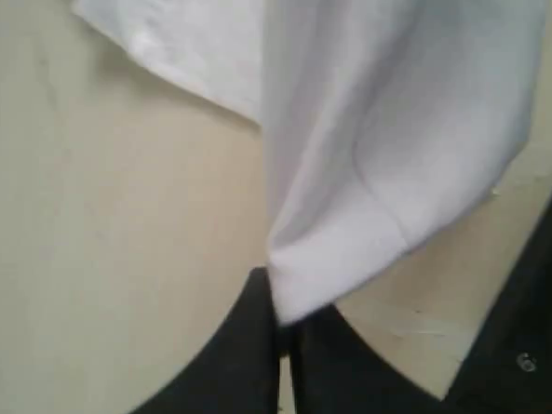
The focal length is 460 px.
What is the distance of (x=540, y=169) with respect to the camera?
247 millimetres

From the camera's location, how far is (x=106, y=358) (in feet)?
1.28

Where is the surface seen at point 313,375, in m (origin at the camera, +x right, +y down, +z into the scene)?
(0.006, 0.026, 0.073)

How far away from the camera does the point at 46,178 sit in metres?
0.36

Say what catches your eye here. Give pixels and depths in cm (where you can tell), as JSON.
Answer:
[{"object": "T-shirt", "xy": [380, 145]}, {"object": "table", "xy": [120, 258], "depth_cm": 36.0}]

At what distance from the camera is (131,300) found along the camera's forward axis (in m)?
0.37

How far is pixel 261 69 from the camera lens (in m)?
0.28

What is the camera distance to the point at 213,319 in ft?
1.14

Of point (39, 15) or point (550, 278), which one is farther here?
point (39, 15)

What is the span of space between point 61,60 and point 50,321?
0.22 m

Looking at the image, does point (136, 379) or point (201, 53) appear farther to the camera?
point (136, 379)

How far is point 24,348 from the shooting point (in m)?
0.42

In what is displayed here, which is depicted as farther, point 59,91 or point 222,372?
point 59,91

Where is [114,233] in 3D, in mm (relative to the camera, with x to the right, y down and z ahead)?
(-124, 21, 355)

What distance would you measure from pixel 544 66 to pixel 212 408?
244 mm

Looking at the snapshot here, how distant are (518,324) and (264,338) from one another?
0.22 meters

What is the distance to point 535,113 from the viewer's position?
24.0cm

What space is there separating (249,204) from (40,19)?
205 mm
